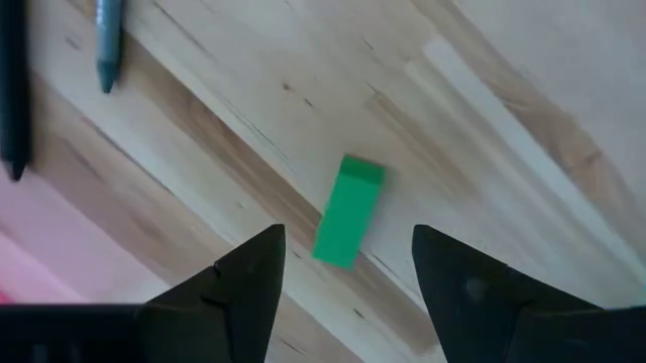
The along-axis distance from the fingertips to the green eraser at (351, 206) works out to 4 centimetres.
